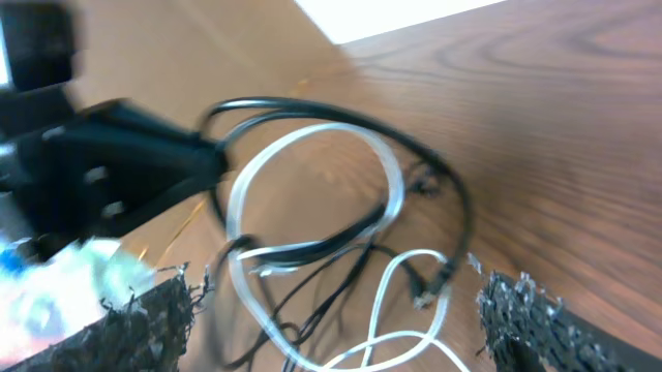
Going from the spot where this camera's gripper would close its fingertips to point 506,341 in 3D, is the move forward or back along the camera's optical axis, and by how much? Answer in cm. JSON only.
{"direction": "back", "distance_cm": 2.3}

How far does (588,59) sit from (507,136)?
0.097 metres

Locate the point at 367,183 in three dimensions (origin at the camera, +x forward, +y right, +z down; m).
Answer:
(0.429, 0.051, -0.001)

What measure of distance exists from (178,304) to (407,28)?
2.258ft

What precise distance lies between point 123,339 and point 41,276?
1.043m

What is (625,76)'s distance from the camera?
26.4 centimetres

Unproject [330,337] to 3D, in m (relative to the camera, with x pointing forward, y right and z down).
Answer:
(0.318, 0.003, 0.146)

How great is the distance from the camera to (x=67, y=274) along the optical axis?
857 mm

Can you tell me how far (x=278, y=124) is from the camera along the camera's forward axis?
0.869 meters

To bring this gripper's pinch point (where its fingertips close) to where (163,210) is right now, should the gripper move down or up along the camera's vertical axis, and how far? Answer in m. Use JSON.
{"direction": "up", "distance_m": 0.021}

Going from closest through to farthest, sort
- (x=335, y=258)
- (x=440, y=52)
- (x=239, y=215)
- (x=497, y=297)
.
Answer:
(x=497, y=297) < (x=335, y=258) < (x=440, y=52) < (x=239, y=215)

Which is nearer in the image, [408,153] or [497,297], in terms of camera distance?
[497,297]

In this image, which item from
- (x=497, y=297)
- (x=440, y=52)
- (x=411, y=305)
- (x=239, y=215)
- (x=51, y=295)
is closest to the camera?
(x=497, y=297)

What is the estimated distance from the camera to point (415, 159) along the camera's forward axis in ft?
1.281

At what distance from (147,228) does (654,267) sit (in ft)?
3.218

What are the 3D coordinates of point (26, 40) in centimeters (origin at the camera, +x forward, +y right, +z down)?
(15.4, -14.0, -6.7)

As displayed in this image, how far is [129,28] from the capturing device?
77.0cm

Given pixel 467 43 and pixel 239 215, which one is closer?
pixel 467 43

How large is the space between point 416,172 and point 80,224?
307 millimetres

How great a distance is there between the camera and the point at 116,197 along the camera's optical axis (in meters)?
0.176

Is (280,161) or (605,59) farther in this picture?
(280,161)

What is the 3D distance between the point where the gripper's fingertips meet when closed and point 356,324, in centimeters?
23.3

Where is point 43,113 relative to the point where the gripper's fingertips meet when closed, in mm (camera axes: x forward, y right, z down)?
(78, -148, -72)

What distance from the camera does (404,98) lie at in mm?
493

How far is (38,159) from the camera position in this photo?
0.158 meters

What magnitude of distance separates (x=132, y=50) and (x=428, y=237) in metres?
0.815

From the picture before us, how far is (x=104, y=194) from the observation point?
17.4cm
